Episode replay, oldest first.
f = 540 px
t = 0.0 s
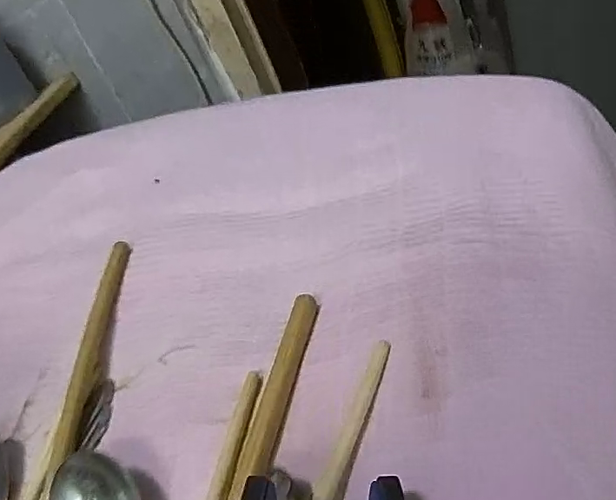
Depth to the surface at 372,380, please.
15.7 centimeters
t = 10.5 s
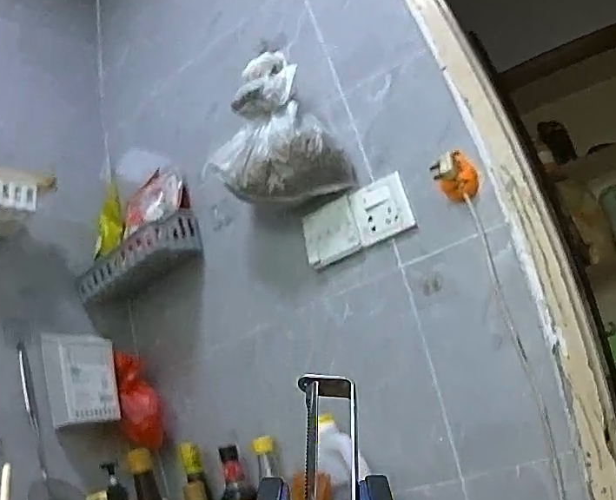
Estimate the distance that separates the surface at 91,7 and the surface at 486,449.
148.8 centimeters
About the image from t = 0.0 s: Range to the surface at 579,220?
18.2 centimeters
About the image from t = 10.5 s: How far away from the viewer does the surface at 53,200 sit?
100.5 centimeters
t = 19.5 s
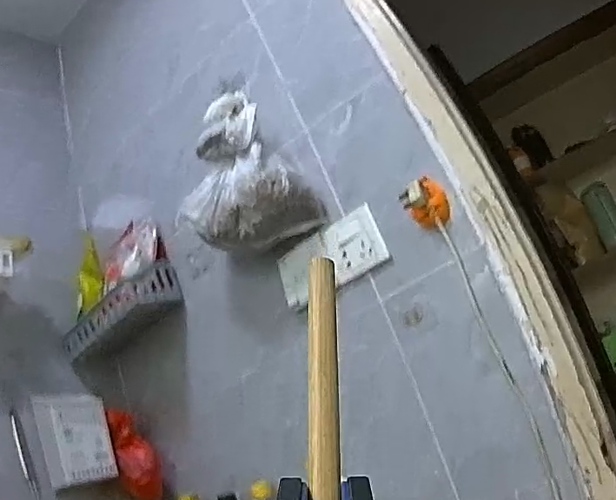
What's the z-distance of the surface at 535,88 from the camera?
191.9 centimeters
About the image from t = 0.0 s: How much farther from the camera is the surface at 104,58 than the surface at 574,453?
55.4 centimeters
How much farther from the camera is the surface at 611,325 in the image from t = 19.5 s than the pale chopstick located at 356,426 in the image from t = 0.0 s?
151.6 centimeters
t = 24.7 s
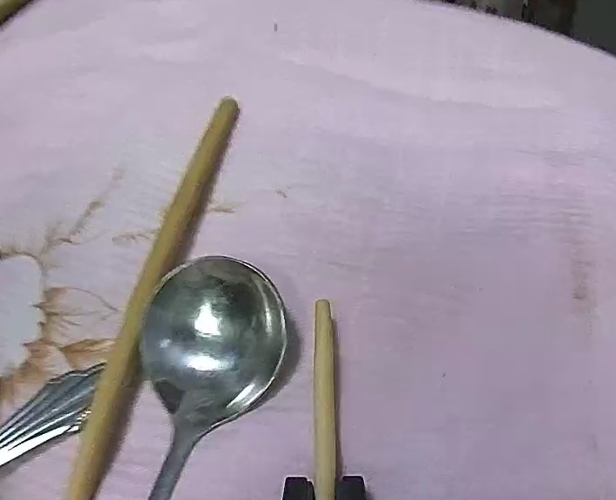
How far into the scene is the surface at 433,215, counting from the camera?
17.8 centimeters
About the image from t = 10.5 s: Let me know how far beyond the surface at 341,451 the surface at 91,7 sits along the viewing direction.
71.0 centimeters
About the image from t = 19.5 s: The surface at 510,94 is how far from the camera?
195.1 centimeters
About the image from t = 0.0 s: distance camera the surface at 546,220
18.6 centimeters
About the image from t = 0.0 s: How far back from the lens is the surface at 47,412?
19.8 centimeters
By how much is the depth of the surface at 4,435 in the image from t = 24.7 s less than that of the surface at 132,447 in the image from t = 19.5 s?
71.8 centimeters
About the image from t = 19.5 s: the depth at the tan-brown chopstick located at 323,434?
13.0 centimeters
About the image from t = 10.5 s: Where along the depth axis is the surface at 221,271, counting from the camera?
90.5 centimeters
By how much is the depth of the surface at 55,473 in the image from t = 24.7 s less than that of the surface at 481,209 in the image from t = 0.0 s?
7.2 centimeters
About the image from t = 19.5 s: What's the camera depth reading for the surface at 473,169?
67.7 centimeters
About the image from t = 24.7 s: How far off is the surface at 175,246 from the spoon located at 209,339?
4.8 centimeters
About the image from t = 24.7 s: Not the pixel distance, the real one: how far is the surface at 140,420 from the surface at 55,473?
3.0 centimeters
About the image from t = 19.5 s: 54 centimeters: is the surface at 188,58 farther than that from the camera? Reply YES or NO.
YES
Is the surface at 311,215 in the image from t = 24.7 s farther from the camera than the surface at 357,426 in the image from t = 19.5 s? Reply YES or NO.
NO
